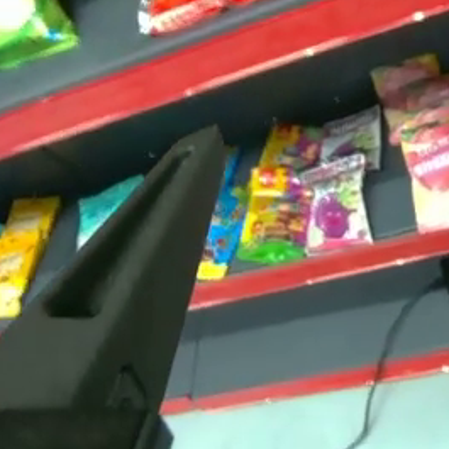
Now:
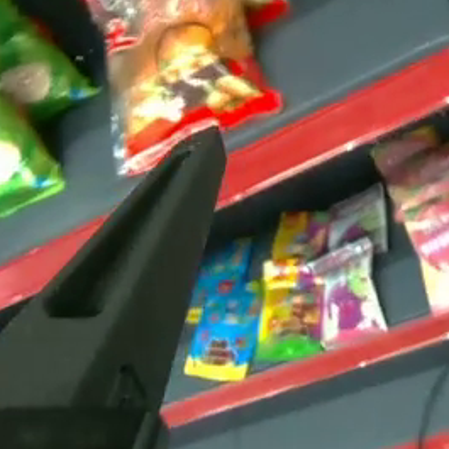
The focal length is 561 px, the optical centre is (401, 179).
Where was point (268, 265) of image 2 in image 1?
[255, 172]
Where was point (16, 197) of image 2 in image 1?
[23, 48]
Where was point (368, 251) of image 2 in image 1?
[361, 166]
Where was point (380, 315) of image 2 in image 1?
[367, 228]
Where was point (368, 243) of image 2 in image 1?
[362, 159]
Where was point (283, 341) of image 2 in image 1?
[266, 244]
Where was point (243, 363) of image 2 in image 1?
[222, 262]
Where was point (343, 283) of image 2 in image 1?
[332, 195]
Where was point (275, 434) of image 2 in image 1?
[236, 347]
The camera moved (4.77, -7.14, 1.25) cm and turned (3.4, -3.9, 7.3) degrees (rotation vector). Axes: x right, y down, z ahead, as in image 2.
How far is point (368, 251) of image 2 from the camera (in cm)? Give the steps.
Same point in image 1: (361, 166)
Lens distortion: small
Without the rotation = (361, 166) rotated by (-3.4, 3.9, -7.3) degrees = (400, 202)
Parallax in y = 202 - 251 = -49 px
Pixels from centre = 202 - 179 = 23 px
Depth = (focal length * move down - pixels from centre * move ahead) / parallax = (561 * (-7.14) - 23 * 1.25) / (-49) = (-4005.54 - 28.75) / (-49) = -4034.29 / (-49) = 82.3 cm
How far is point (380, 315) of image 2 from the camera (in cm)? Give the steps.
Same point in image 1: (367, 228)
Lens distortion: small
Without the rotation = (367, 228) rotated by (-3.4, 3.9, -7.3) degrees = (414, 263)
Parallax in y = 263 - 315 = -52 px
Pixels from centre = 263 - 179 = 84 px
Depth = (focal length * move down - pixels from centre * move ahead) / parallax = (561 * (-7.14) - 84 * 1.25) / (-52) = (-4005.54 - 105) / (-52) = -4110.54 / (-52) = 79.0 cm
